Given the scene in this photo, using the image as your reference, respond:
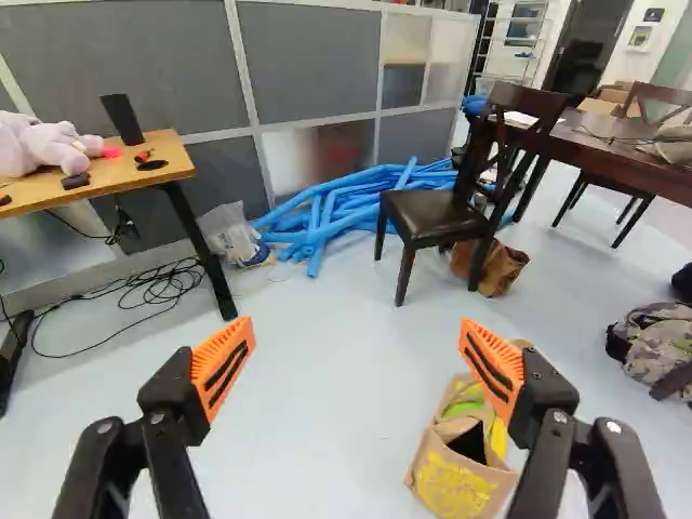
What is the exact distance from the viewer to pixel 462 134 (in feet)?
10.474

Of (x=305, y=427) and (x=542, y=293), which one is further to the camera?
(x=542, y=293)

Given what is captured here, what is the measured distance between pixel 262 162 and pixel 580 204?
2663 mm

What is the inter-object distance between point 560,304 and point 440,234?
2.791 feet

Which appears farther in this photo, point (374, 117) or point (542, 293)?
point (374, 117)

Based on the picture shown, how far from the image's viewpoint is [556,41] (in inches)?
212.74

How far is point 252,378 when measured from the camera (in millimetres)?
1020

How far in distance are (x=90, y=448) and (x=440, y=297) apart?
55.12 inches

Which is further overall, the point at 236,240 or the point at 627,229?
the point at 627,229

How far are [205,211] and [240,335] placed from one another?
5.132 feet

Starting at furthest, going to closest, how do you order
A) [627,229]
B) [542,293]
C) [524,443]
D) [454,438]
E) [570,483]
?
[627,229]
[542,293]
[570,483]
[454,438]
[524,443]

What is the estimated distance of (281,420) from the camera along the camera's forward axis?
0.913 meters

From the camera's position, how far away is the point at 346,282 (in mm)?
1448

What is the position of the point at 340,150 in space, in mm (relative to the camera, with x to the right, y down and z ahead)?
(-102, -804, 1743)

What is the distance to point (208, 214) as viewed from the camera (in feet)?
4.267

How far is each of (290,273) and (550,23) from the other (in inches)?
316.32

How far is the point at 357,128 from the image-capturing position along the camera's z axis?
1.715 m

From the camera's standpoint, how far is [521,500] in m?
0.078

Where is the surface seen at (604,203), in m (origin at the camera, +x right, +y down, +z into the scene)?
(2.283, -0.607, 2.317)

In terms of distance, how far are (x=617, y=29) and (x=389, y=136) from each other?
6.664 metres

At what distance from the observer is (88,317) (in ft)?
3.990

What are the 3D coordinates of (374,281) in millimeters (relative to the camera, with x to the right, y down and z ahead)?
(109, 65, 1460)

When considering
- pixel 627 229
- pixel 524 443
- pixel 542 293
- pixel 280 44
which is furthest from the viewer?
pixel 627 229
